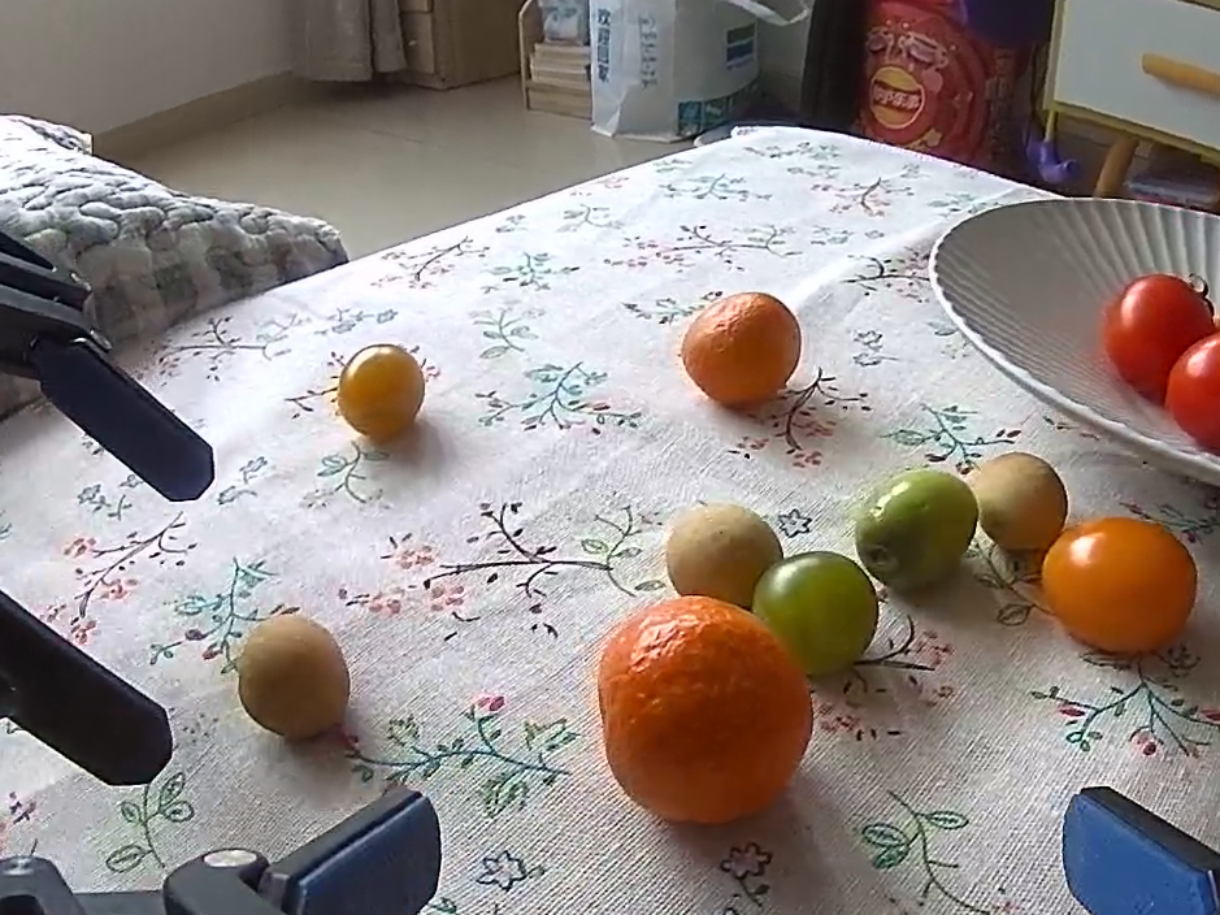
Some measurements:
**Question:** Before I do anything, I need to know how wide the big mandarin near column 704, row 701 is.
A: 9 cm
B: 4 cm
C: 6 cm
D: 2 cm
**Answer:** B: 4 cm

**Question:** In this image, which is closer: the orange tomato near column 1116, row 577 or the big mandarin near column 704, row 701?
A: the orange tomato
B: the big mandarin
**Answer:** B: the big mandarin

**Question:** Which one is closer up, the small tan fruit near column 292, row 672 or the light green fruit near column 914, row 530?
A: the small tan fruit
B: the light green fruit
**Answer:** A: the small tan fruit

